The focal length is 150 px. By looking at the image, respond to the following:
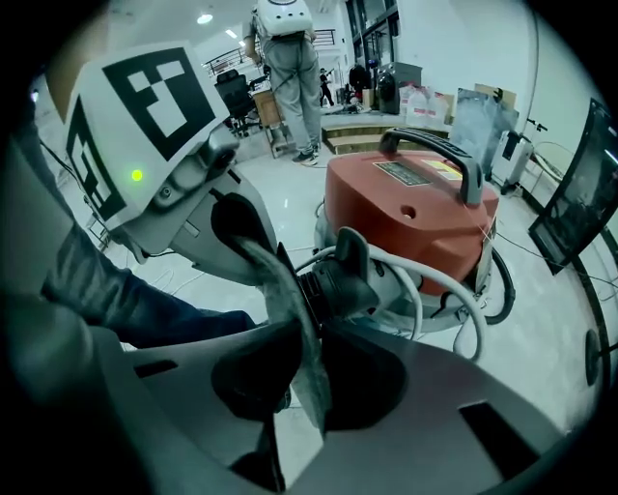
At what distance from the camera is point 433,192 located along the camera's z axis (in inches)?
4.43

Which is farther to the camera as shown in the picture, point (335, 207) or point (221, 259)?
point (335, 207)

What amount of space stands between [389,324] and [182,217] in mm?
223

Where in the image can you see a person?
[291, 67]

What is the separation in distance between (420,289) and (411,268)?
0.058m

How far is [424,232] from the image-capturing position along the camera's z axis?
3.56 inches

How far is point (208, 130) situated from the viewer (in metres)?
0.065

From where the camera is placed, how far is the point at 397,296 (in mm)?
124

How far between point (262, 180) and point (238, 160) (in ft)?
3.218

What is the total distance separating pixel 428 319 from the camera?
0.133 meters

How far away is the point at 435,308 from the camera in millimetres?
122

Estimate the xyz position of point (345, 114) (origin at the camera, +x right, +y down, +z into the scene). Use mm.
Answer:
(512, -2062, 1741)

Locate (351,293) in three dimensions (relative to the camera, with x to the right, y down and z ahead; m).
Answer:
(0.032, 0.037, 0.115)

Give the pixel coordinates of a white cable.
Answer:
(451, 282)

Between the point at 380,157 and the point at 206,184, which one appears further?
the point at 380,157

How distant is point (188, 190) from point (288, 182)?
3.841 ft

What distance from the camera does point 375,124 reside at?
4.676 ft

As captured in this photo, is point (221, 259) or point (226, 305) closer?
point (221, 259)

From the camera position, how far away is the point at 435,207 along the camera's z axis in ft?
0.329
